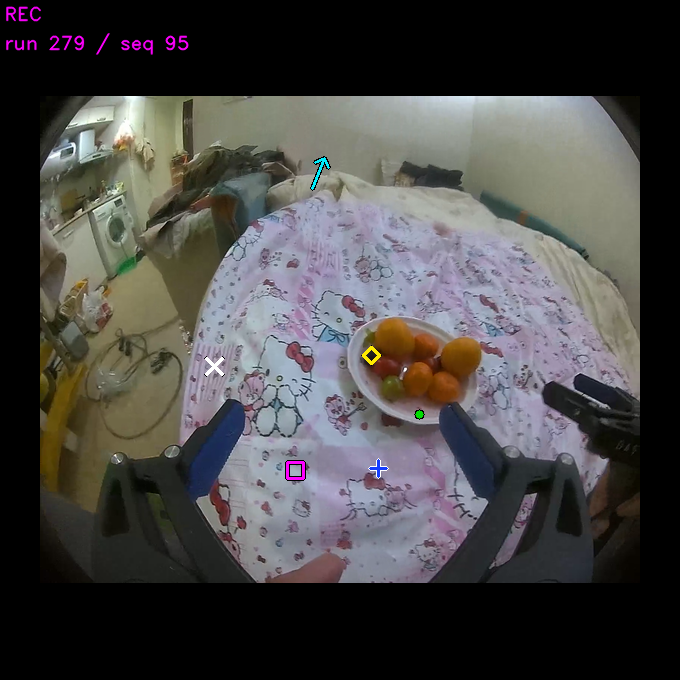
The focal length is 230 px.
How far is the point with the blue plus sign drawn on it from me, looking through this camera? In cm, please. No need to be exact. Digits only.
22
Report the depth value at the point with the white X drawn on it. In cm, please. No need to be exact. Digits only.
32
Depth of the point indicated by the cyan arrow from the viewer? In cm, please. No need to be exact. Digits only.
119
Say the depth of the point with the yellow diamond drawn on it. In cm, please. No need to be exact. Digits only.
32
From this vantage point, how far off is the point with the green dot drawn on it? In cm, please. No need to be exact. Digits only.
27
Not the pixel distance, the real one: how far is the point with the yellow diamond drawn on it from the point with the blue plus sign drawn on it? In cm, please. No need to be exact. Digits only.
15
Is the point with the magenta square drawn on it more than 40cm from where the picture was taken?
No
